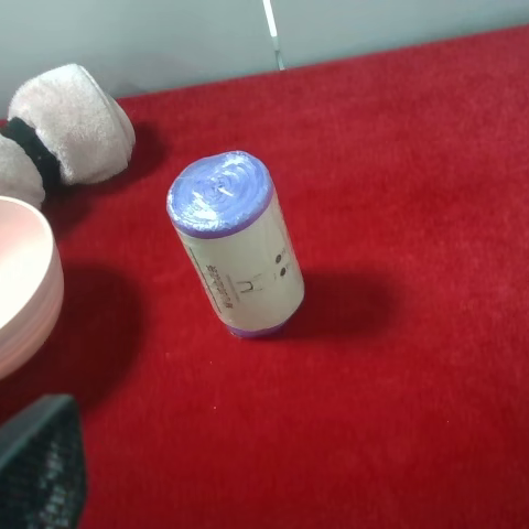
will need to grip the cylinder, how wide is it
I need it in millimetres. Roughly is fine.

61 millimetres.

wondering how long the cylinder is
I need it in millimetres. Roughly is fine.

122 millimetres.

